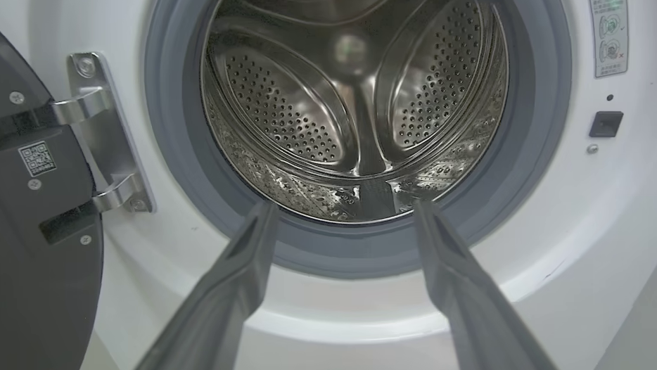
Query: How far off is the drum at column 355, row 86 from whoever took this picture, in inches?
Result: 25.4
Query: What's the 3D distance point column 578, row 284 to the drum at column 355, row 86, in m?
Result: 0.472
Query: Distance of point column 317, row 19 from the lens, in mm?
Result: 592
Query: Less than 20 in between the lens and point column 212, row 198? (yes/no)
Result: Yes.
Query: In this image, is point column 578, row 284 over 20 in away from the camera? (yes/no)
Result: No.
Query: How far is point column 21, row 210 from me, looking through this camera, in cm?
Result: 24.2
